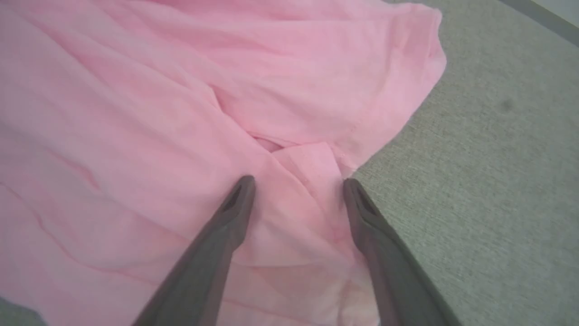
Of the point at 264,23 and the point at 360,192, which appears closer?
the point at 360,192

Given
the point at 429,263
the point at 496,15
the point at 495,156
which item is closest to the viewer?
the point at 429,263

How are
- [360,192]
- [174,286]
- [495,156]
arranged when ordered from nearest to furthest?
[174,286] → [360,192] → [495,156]

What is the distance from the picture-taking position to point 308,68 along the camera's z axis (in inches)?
4.63

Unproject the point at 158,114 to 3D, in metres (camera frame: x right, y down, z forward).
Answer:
(-0.064, -0.023, 0.107)

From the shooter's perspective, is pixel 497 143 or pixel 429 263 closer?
pixel 429 263

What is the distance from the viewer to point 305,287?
3.78 inches

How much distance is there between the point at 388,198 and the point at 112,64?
0.16m

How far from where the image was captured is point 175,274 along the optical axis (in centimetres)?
6.1

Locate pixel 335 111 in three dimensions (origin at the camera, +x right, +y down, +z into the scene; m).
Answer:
(0.023, -0.025, 0.110)

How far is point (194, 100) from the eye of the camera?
109 millimetres

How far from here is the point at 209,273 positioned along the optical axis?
0.07 metres

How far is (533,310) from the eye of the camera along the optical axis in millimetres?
114

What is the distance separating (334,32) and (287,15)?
29 millimetres

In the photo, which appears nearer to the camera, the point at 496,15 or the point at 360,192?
the point at 360,192

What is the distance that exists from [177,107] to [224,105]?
0.072ft

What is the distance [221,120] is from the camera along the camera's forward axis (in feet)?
0.35

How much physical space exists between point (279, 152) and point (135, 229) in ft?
0.24

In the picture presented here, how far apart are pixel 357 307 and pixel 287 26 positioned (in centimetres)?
14.0

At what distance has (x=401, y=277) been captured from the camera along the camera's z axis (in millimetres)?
61

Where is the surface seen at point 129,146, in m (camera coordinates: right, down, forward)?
(-0.076, -0.007, 0.103)

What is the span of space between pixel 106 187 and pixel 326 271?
105 millimetres

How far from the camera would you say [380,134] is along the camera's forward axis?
11.5 centimetres
